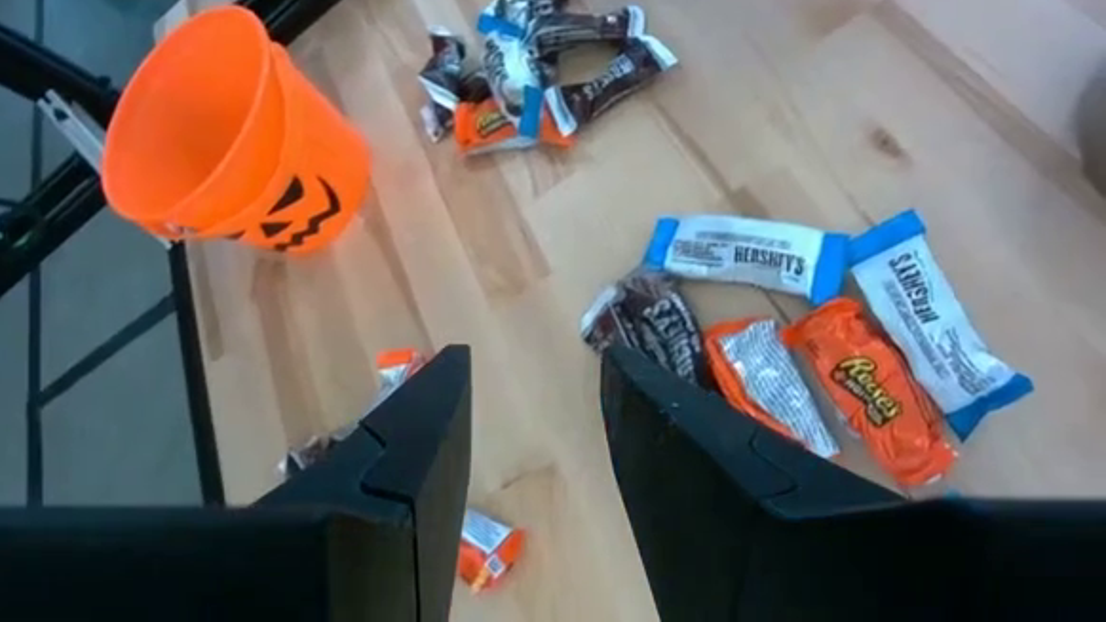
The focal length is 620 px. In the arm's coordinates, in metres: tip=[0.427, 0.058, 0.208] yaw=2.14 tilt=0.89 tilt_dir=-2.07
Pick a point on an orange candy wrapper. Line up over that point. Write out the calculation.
Orange candy wrapper: pixel (888, 409)
Where the gripper would land: (760, 470)
Offset right in the image: about 0.053 m
Offset up in the image: about 0.020 m
Image right, in the arm's axes = (cos(yaw), sin(yaw)) = (cos(2.14), sin(2.14)) = (-0.539, 0.842)
Image up, in the arm's axes = (-sin(yaw), cos(yaw)) = (-0.842, -0.539)
Move = offset right * image right + offset up * image up = 0.053 * (-0.539, 0.842) + 0.020 * (-0.842, -0.539) = (-0.045, 0.034) m
Goal = tip + move = (0.427, 0.058) + (-0.045, 0.034) = (0.382, 0.092) m
Length of the move = sqrt((-0.045)^2 + 0.034^2) = 0.056 m
Lined up before the move (within 0.02 m)? 0.056 >= 0.02, so no
